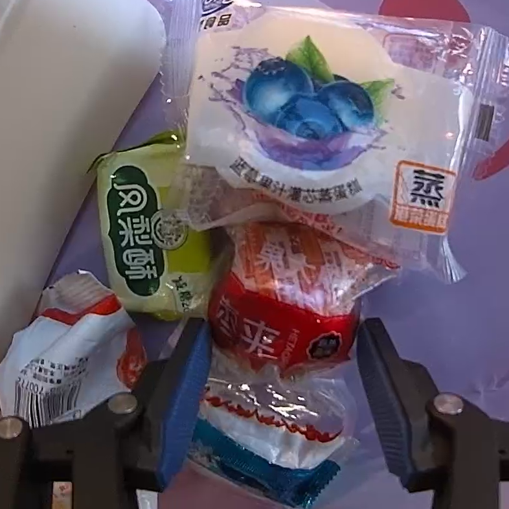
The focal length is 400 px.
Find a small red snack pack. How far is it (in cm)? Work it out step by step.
Location: (283, 323)
Endpoints: (228, 274), (354, 332)
Size in the image = √((354 − 228)² + (332 − 274)²) = 139 px
True size ≈ 3.9 cm
Distance from the camera = focal length × true size ÷ size in the image = 400 × 3.9 ÷ 139 = 11.2 cm
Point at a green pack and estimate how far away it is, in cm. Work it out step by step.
Location: (147, 232)
Endpoints: (123, 150), (180, 318)
Size in the image = √((180 − 123)² + (318 − 150)²) = 177 px
True size ≈ 6.1 cm
Distance from the camera = focal length × true size ÷ size in the image = 400 × 6.1 ÷ 177 = 13.8 cm
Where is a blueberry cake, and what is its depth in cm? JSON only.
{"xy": [315, 129], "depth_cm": 9.1}
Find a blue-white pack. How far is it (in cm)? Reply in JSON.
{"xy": [270, 446], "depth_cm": 11.9}
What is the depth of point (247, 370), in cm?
11.5
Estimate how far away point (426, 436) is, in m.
0.07
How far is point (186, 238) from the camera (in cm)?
12.9
